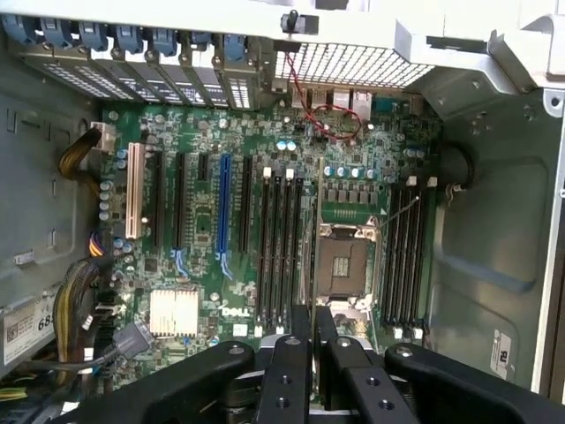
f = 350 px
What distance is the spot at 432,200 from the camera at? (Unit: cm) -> 34.3 centimeters
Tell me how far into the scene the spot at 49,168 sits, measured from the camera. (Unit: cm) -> 26.1 centimeters
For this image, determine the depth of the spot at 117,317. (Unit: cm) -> 33.4 centimeters
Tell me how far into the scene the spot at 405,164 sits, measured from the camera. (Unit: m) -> 0.341 meters
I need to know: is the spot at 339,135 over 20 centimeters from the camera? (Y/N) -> Y
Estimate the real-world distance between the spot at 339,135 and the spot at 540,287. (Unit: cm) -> 20.0 centimeters
